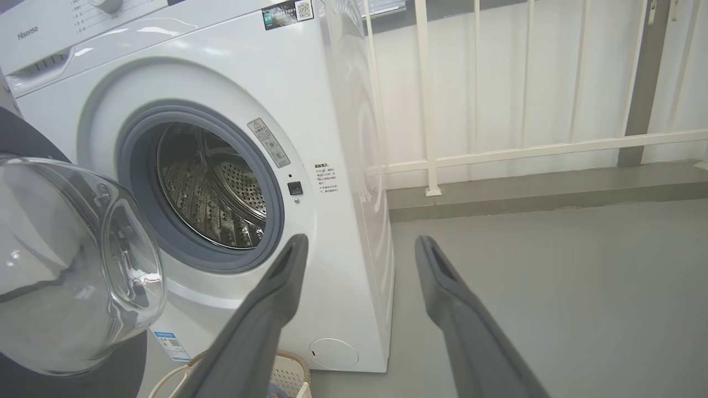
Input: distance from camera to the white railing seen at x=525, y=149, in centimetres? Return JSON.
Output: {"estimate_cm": 117.6}
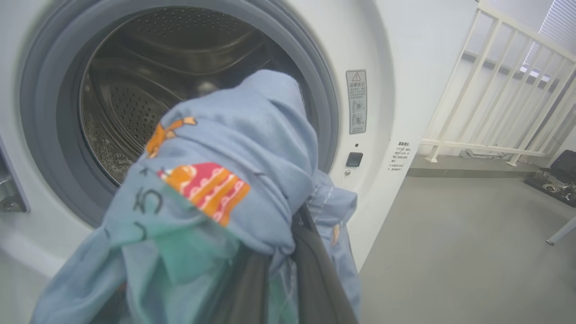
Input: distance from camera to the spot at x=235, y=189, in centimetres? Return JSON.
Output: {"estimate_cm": 6.6}
